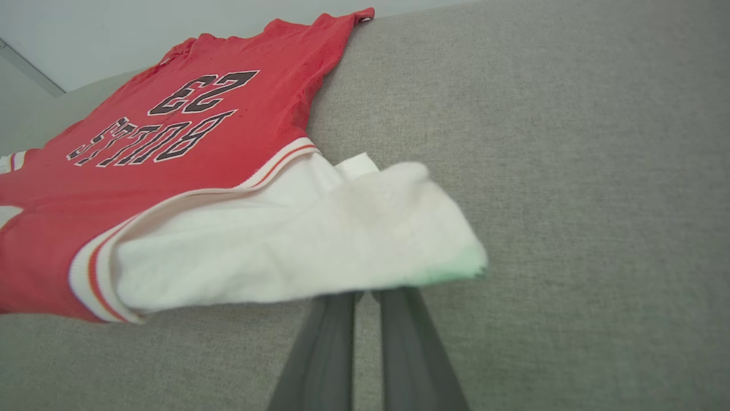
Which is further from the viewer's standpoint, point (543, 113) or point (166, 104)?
point (166, 104)

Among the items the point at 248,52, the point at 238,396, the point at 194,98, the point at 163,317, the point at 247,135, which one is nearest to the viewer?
the point at 238,396

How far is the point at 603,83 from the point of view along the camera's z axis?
0.188 m

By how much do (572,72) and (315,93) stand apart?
0.203 m

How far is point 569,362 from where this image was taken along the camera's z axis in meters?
0.113

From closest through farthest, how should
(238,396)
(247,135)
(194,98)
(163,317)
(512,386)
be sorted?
(512,386)
(238,396)
(163,317)
(247,135)
(194,98)

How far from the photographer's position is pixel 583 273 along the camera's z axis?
0.129 meters

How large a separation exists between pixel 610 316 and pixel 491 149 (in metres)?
0.106

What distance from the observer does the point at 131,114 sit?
30.9cm

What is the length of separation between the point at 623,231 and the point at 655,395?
7.2 centimetres

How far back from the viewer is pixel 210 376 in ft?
0.479

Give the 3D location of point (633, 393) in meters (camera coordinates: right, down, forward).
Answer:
(0.108, 0.077, 0.102)

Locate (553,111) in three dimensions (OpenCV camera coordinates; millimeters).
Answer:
(127, -60, 182)

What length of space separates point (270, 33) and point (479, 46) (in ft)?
0.859

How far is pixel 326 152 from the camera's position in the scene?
0.670 feet

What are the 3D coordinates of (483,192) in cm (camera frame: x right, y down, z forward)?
(7.0, -0.6, 16.2)

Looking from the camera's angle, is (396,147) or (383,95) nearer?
(396,147)

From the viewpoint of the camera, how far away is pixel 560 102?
0.185m

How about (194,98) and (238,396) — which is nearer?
(238,396)

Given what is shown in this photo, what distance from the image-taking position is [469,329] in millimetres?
129

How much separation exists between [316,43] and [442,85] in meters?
0.158

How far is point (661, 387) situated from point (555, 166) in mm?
112

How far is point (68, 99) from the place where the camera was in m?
0.471
